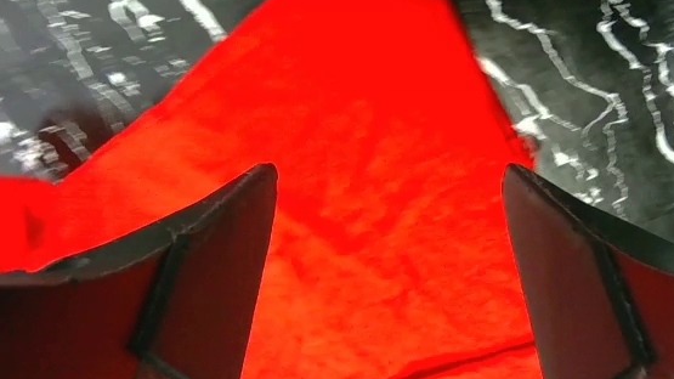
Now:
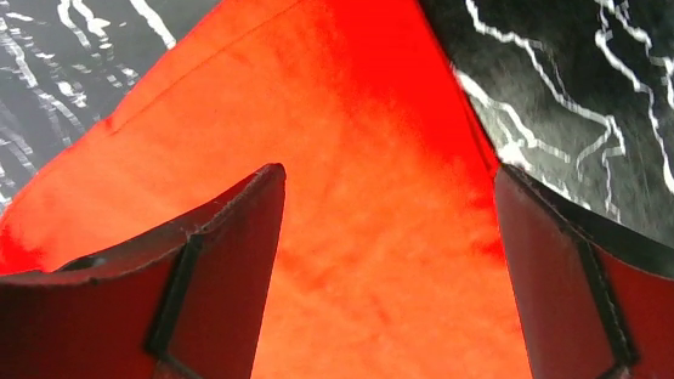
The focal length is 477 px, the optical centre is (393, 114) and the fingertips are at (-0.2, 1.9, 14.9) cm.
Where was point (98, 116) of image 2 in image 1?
[149, 102]
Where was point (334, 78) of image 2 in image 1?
[370, 65]
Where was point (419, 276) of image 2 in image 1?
[445, 237]
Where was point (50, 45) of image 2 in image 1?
[105, 39]
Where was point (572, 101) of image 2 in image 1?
[580, 80]
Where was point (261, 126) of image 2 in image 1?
[302, 109]
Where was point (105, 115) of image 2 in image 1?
[155, 102]
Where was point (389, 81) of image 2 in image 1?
[419, 66]
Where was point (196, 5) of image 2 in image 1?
[245, 1]
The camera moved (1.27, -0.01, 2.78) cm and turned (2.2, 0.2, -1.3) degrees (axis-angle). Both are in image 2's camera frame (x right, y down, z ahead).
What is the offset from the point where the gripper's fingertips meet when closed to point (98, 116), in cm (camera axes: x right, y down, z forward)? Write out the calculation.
Match in image 1: (149, 102)
Lens distortion: small
With the camera's turn undone = (149, 102) rotated by (-2.2, -0.2, 1.3) degrees = (147, 115)
Shift in x = 147 − 98 = 49 px
Pixels from centre = 147 − 393 = -246 px
Depth = (focal length × move right − pixels from centre × move ahead) ÷ shift = (477 × 1.27 − (-246) × 2.78) ÷ 49 = (605.79 − (-683.88)) ÷ 49 = 1289.67 ÷ 49 = 26.3 cm
Right of the camera = (x − centre x) × depth ÷ focal length = (98 − 393) × 26.3 ÷ 477 = -16.3 cm
Down from the camera = (y − centre y) × depth ÷ focal length = (116 − 114) × 26.3 ÷ 477 = 0.1 cm
From the fingertips = (right, down, depth) − fingertips = (-16.3, 0.1, 26.3) − (-0.2, 1.9, 14.9) = (-16.1, -1.8, 11.4) cm
If I closed now, would that point be between the fingertips? no
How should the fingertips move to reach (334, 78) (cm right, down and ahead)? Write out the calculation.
Match in image 1: (370, 65)
Lens distortion: small
With the camera's turn undone = (370, 65) rotated by (-2.2, -0.2, 1.3) degrees = (369, 83)
Shift in x = 369 − 334 = 35 px
Pixels from centre = 369 − 393 = -24 px
Depth = (focal length × move right − pixels from centre × move ahead) ÷ shift = (477 × 1.27 − (-24) × 2.78) ÷ 35 = (605.79 − (-66.72)) ÷ 35 = 672.51 ÷ 35 = 19.2 cm
Right of the camera = (x − centre x) × depth ÷ focal length = (334 − 393) × 19.2 ÷ 477 = -2.4 cm
Down from the camera = (y − centre y) × depth ÷ focal length = (78 − 114) × 19.2 ÷ 477 = -1.4 cm
From the fingertips = (right, down, depth) − fingertips = (-2.4, -1.4, 19.2) − (-0.2, 1.9, 14.9) = (-2.2, -3.3, 4.3) cm
If I closed now, would that point be between the fingertips? no
